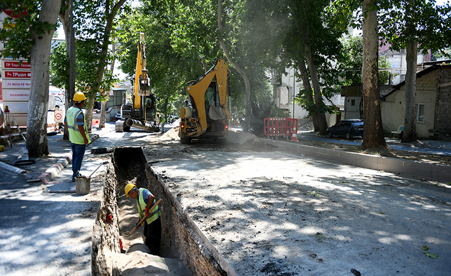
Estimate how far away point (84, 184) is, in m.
6.25
